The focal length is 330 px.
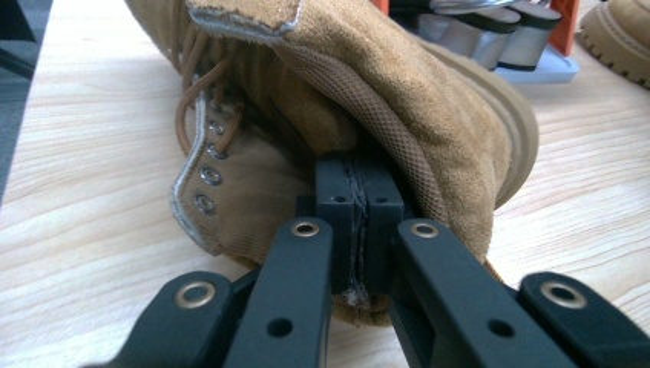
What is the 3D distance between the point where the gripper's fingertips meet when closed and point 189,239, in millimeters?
109

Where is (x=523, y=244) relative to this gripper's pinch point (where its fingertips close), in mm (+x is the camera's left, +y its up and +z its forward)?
(-118, -37, 102)

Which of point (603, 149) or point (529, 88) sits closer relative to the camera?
point (603, 149)

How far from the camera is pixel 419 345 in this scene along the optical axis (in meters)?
0.069

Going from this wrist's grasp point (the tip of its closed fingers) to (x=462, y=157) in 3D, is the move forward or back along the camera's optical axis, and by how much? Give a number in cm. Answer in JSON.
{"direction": "back", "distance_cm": 2.6}

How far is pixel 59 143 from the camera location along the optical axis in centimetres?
20.2

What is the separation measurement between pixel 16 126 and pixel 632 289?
1337 mm

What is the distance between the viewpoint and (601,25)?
409mm

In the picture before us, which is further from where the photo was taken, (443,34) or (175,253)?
(443,34)

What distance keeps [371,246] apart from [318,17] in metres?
0.055

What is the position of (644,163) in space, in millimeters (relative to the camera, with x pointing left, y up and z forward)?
(-283, 18, 293)

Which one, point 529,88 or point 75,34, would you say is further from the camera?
point 529,88

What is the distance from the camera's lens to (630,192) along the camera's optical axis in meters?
0.264

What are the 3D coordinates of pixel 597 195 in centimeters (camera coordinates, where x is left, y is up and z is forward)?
(-21.1, -0.9, 25.6)

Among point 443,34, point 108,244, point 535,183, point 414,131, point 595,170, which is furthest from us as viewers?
point 443,34

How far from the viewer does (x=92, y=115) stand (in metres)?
0.221

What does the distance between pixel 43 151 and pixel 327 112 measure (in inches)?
7.67

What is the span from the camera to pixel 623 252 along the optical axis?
224 mm

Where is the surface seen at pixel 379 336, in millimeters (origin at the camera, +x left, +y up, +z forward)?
(-27, -75, 164)

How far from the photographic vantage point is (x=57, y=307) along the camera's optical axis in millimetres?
147

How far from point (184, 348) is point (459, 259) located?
5.1 cm

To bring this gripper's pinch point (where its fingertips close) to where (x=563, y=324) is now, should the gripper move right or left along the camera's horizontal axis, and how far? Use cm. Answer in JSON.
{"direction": "right", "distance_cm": 2.8}

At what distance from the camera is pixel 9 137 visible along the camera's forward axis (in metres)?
0.933

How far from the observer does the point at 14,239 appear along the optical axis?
16.2 cm

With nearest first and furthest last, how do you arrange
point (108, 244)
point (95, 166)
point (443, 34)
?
point (108, 244)
point (95, 166)
point (443, 34)

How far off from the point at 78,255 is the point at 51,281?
0.049 ft

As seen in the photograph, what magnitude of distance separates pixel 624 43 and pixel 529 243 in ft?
1.135
